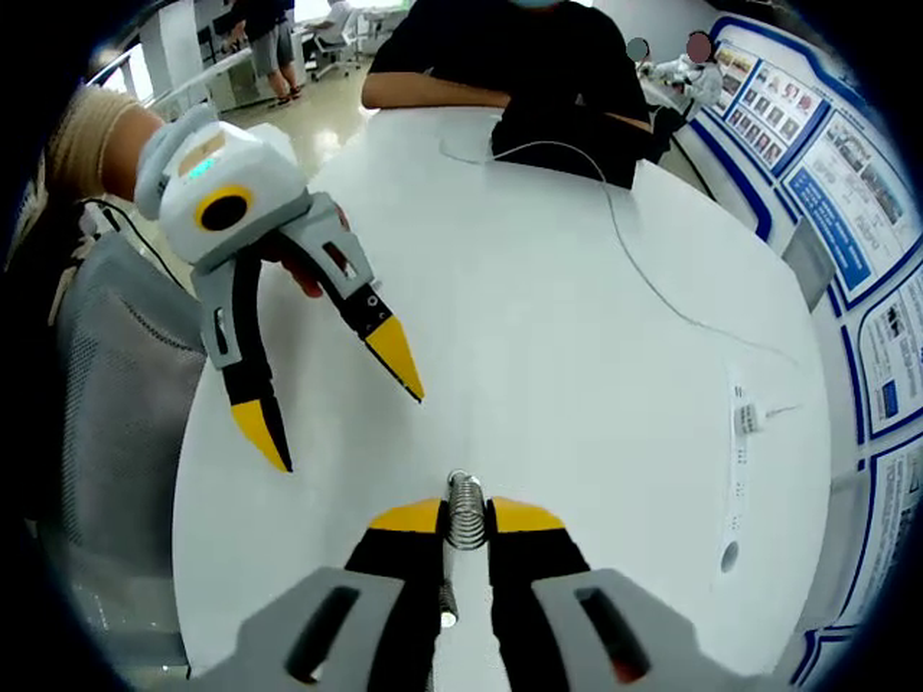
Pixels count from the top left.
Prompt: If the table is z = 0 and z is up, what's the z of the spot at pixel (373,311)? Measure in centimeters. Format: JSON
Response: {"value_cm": 8.4}

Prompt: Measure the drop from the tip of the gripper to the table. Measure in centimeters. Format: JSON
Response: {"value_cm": 8.8}

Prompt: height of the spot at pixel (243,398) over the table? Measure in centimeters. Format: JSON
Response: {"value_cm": 8.1}

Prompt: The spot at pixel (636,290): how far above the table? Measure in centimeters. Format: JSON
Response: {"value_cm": 0.0}

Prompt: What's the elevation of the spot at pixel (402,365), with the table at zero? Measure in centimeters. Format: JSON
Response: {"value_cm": 6.5}

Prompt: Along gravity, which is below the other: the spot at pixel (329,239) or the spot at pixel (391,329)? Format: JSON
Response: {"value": "spot at pixel (391,329)"}

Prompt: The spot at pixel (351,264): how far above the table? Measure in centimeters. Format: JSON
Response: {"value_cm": 10.0}

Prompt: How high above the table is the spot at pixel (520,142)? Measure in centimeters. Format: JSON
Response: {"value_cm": 2.9}

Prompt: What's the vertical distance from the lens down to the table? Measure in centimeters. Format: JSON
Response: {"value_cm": 22.5}

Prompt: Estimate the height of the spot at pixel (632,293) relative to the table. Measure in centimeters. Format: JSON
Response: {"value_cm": 0.0}

